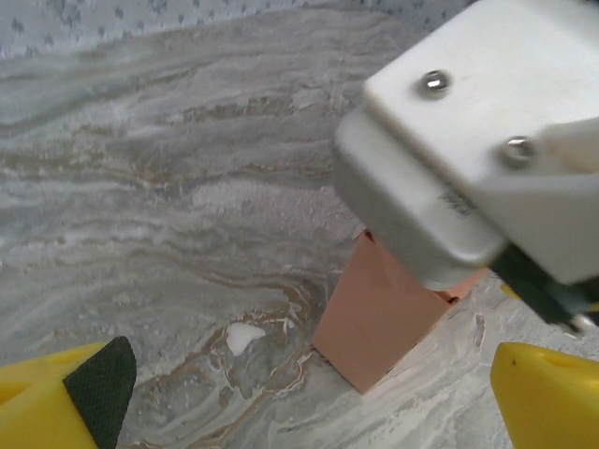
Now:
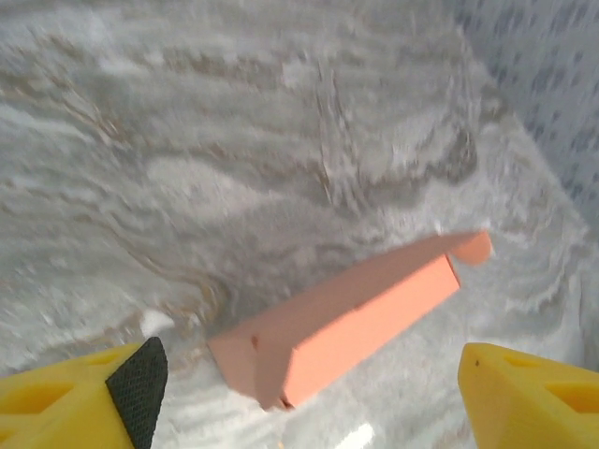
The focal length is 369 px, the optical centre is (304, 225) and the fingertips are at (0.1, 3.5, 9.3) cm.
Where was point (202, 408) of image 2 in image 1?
[335, 425]
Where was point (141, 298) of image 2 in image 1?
[220, 315]
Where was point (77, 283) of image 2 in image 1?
[144, 315]
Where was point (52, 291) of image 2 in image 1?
[120, 329]
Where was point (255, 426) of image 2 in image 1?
[415, 436]
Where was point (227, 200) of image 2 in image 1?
[281, 204]
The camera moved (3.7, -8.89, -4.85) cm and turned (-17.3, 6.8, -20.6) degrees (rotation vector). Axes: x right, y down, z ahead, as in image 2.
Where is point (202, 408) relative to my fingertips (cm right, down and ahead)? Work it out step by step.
In image 1: (335, 425)
Lens distortion: small
With the camera's turn undone = (335, 425) rotated by (17.3, -6.8, 20.6) degrees = (244, 292)
Parallax in y = 292 − 408 = -116 px
Pixels from centre = 292 − 225 = 67 px
Depth = (focal length × move down − pixels from centre × move ahead) ÷ parallax = (369 × (-8.89) − 67 × (-4.85)) ÷ (-116) = (-3280.41 − (-324.95)) ÷ (-116) = -2955.46 ÷ (-116) = 25.5 cm
Right of the camera ≈ -7.1 cm
Down from the camera ≈ 12.8 cm
Offset = (right, down, depth) − fingertips = (-7.1, 12.8, 25.5) − (0.1, 3.5, 9.3) = (-7.2, 9.3, 16.2) cm
Between the fingers? no
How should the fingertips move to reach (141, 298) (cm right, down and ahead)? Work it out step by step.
In image 1: (220, 315)
Lens distortion: small
With the camera's turn undone = (220, 315) rotated by (17.3, -6.8, 20.6) degrees = (167, 161)
Parallax in y = 161 − 298 = -137 px
Pixels from centre = 161 − 225 = -64 px
Depth = (focal length × move down − pixels from centre × move ahead) ÷ parallax = (369 × (-8.89) − (-64) × (-4.85)) ÷ (-137) = (-3280.41 − 310.4) ÷ (-137) = -3590.81 ÷ (-137) = 26.2 cm
Right of the camera = (x − centre x) × depth ÷ focal length = (141 − 304) × 26.2 ÷ 369 = -11.6 cm
Down from the camera = (y − centre y) × depth ÷ focal length = (298 − 225) × 26.2 ÷ 369 = 5.2 cm
Offset = (right, down, depth) − fingertips = (-11.6, 5.2, 26.2) − (0.1, 3.5, 9.3) = (-11.7, 1.7, 16.9) cm
Between the fingers? no
